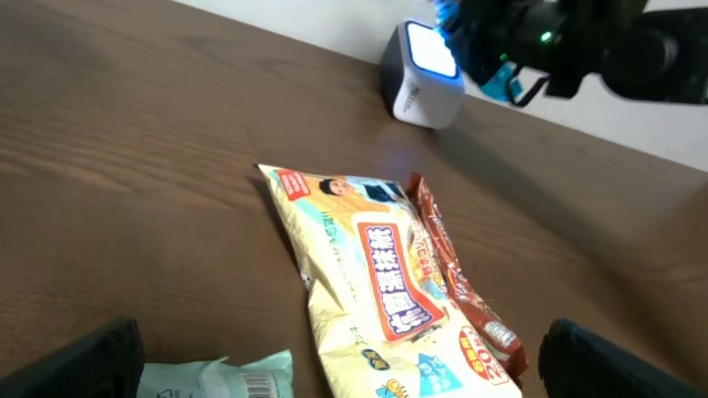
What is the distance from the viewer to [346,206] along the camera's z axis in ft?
0.950

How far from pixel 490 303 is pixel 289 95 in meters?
0.290

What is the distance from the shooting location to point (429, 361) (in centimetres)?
23.8

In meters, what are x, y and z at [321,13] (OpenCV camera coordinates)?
(-0.043, -0.246, 0.547)

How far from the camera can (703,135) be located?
2.679ft

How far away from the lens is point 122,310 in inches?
8.82

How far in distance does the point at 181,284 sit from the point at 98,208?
0.076 metres

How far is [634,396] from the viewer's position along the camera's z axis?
0.068 meters

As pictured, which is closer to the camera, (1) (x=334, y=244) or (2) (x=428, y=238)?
(1) (x=334, y=244)

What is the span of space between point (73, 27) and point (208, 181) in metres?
0.228

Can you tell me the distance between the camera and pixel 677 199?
2.371 ft

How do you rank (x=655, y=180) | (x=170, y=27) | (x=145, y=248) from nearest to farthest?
(x=145, y=248) → (x=170, y=27) → (x=655, y=180)

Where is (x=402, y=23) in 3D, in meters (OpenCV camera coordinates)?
(0.060, -0.216, 0.512)

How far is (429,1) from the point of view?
0.558m

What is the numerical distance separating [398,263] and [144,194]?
182mm

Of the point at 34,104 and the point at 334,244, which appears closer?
the point at 334,244

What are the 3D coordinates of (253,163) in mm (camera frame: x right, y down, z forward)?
(-85, -30, 352)

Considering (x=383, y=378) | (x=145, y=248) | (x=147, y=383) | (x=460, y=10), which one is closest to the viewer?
(x=147, y=383)

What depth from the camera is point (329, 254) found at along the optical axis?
0.264 m

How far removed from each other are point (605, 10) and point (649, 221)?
435mm

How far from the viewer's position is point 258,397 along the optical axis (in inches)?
7.90

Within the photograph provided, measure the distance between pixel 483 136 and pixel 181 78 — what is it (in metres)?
0.392

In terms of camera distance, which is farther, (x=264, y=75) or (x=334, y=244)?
(x=264, y=75)
